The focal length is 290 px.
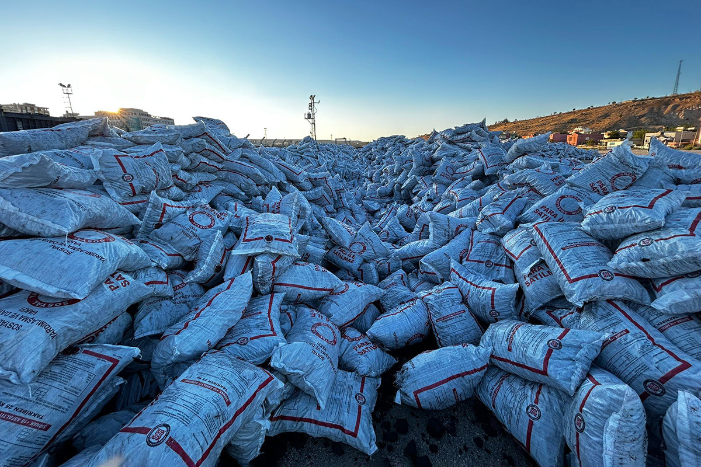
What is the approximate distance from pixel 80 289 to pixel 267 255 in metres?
1.04

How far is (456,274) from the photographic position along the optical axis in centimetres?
242

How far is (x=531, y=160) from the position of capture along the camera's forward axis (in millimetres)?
3971

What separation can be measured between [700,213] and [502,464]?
1.87 m

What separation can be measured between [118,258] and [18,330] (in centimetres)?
50

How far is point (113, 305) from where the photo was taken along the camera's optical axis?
1.54 meters

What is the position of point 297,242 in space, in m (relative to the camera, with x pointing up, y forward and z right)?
(-0.08, 2.66, -0.49)

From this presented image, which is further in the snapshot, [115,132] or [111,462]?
[115,132]

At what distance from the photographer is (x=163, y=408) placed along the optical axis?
1.23 m

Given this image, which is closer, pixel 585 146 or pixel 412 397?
pixel 412 397

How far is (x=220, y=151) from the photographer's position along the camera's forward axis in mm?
3652

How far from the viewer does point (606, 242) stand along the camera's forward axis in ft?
6.76

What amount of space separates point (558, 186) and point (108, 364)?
4.03 meters

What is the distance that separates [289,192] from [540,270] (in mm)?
3252

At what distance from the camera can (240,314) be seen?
183cm

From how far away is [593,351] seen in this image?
1.49 metres

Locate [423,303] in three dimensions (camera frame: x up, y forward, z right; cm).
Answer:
(-56, 232, 59)

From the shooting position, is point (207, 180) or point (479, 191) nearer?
point (207, 180)

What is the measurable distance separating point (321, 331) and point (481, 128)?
311 inches

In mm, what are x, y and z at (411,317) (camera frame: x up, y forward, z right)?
(-653, 2240, 476)

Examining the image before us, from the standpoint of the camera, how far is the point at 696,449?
1.06 meters

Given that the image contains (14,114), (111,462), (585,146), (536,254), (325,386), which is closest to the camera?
(111,462)

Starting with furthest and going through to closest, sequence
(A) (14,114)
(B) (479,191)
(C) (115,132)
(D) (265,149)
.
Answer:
(A) (14,114) → (D) (265,149) → (B) (479,191) → (C) (115,132)
